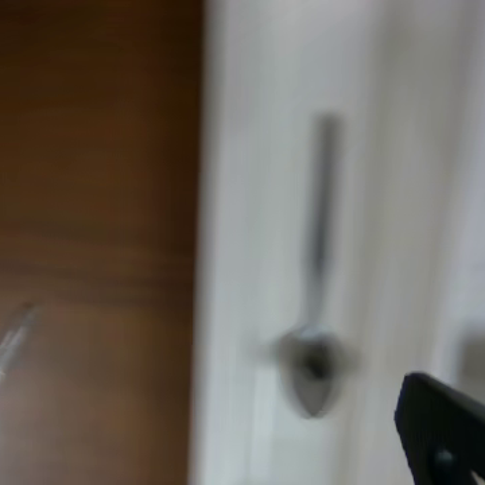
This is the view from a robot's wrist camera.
What's the straight-line gap from fingertip to the thin metal utensil at column 310, row 352, in mm? Digits only. 144
